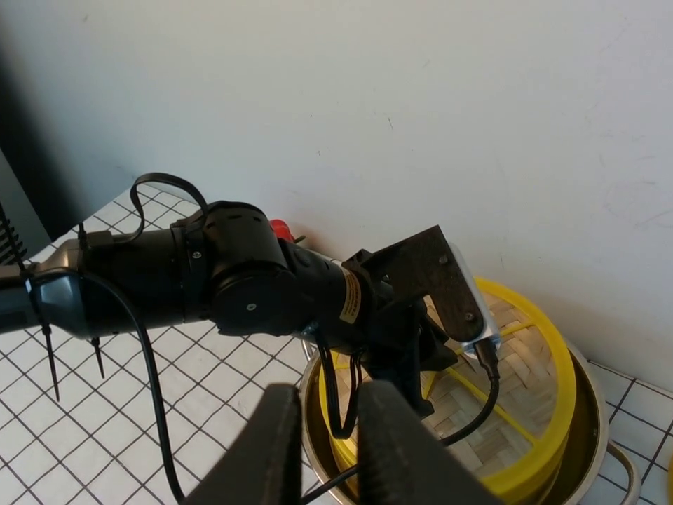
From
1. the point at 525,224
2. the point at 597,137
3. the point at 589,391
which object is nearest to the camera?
the point at 597,137

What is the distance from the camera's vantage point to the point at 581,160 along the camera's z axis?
569 mm

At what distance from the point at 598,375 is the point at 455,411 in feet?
0.65

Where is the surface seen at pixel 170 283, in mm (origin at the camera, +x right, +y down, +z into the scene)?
(-96, 18, 361)

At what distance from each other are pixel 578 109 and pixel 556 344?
0.22m

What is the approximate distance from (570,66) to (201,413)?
0.50 metres

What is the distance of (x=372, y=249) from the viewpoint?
2.651ft

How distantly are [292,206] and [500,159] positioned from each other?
317 millimetres

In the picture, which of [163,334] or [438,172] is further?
[163,334]

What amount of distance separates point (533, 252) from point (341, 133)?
24.1cm

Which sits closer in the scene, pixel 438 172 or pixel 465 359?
pixel 465 359

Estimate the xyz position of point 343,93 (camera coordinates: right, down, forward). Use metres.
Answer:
(0.008, -0.167, 0.674)

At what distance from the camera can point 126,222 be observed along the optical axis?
38.10 inches

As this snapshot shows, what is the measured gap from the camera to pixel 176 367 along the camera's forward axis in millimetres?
749

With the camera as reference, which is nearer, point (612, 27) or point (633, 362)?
point (612, 27)

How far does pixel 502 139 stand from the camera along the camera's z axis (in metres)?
0.60

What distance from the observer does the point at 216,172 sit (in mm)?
907

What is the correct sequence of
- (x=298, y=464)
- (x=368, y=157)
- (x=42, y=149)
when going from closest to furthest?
(x=298, y=464)
(x=368, y=157)
(x=42, y=149)

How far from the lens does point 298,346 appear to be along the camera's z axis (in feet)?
2.50

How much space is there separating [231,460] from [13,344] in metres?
0.83

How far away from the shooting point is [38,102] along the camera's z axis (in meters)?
1.10

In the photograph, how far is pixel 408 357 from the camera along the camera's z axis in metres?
0.48

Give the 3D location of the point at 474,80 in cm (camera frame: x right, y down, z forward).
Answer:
(12.3, -15.3, 57.7)
